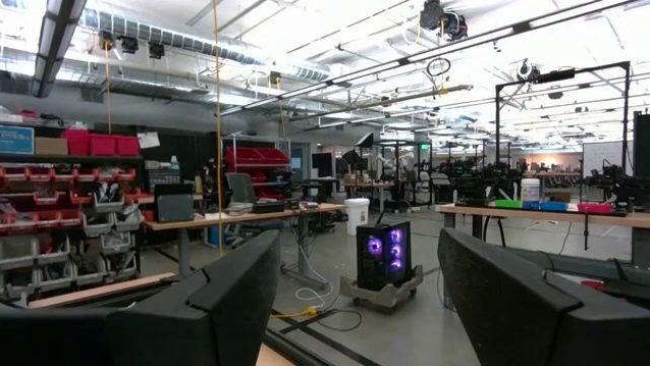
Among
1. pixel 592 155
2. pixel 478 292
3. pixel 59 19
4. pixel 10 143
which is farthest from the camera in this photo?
pixel 59 19

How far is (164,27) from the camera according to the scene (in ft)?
10.25

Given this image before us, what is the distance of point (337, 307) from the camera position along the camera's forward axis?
2332mm

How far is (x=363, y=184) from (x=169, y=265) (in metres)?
2.67

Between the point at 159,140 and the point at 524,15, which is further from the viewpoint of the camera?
the point at 159,140

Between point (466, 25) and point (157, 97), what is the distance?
12.687 ft

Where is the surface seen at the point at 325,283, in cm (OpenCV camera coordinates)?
(0.3, 83.6, 272.2)

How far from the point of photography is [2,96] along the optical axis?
3.70 metres

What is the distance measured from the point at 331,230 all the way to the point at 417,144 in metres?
1.72

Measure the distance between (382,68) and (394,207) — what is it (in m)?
1.90

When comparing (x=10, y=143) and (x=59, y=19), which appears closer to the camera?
(x=10, y=143)

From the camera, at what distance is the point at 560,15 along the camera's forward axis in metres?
2.90

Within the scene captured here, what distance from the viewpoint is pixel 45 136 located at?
1650mm

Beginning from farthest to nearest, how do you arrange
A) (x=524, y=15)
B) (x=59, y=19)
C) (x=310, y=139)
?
(x=310, y=139), (x=524, y=15), (x=59, y=19)

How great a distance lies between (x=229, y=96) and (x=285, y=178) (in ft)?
5.44

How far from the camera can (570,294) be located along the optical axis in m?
0.06

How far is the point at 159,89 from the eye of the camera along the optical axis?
14.219 feet

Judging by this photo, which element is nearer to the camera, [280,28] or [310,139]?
[280,28]

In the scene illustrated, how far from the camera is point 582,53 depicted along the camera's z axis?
3.74 metres

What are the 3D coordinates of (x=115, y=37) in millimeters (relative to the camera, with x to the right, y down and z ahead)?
(-2129, -1480, 3326)

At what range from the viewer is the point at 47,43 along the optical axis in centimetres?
285.0

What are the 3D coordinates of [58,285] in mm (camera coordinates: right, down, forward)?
(-1286, 497, 1572)

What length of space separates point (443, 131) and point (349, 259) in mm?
2528
